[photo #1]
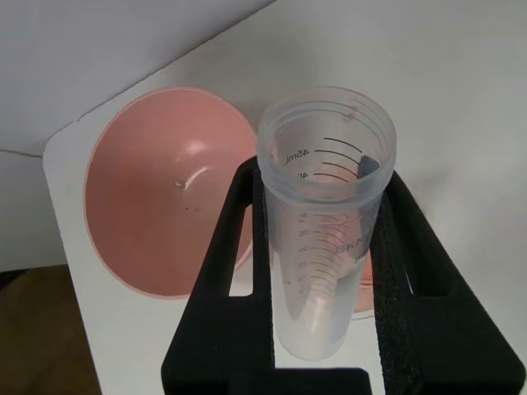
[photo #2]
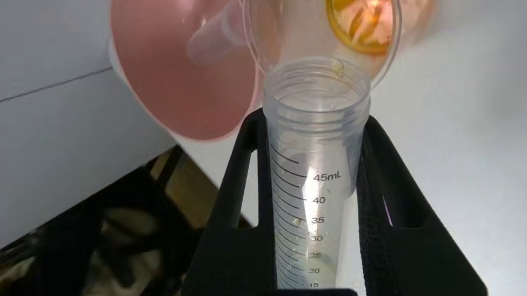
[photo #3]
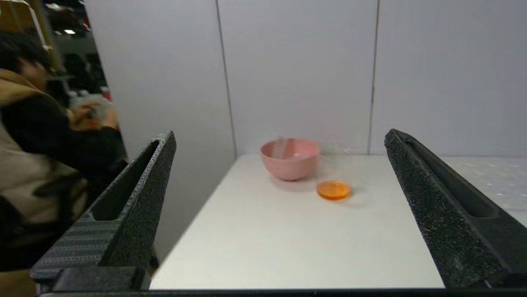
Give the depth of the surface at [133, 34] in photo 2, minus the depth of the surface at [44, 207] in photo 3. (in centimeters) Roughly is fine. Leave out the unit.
-60
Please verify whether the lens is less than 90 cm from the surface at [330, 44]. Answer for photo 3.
Yes.
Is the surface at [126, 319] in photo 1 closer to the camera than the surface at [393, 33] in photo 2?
No.
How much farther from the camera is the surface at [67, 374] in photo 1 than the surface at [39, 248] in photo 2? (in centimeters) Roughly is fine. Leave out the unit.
54
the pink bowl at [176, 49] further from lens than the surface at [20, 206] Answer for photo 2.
No.
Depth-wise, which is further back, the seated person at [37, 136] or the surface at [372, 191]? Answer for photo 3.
seated person at [37, 136]
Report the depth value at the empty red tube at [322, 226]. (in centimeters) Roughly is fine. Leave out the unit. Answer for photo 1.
10
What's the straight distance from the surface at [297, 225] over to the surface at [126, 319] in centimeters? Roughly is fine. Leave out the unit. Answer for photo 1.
33
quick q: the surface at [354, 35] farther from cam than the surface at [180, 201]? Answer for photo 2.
No.
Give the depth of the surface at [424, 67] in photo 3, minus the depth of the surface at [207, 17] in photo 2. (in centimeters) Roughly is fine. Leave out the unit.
34
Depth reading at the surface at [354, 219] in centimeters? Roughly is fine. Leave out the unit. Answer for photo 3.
50
